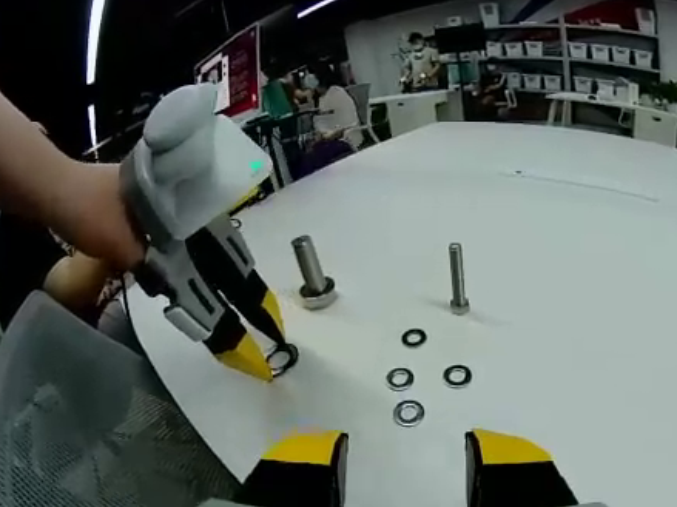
**Question:** In three-dimensional space, how far apart are the point at column 352, row 90 and the point at column 286, row 285, in centimeters?
**Answer:** 238 cm.

**Question:** In three-dimensional space, how far apart are the point at column 477, row 335 and the point at column 659, row 392, in centimeters?
**Answer:** 15 cm.

**Question:** In three-dimensional space, how far apart are the point at column 596, row 151 and the point at column 340, row 128, in centimeters?
**Answer:** 206 cm.

**Question:** Estimate the distance between the camera and the point at column 352, row 90. Measure in centimeters.
**Answer:** 233 cm.

**Question:** nearer the camera? the point at column 340, row 128 or the point at column 659, row 392
**Answer:** The point at column 659, row 392.

**Question:** Say the depth of the point at column 477, row 335. Measure in centimeters.
**Answer:** 22 cm.

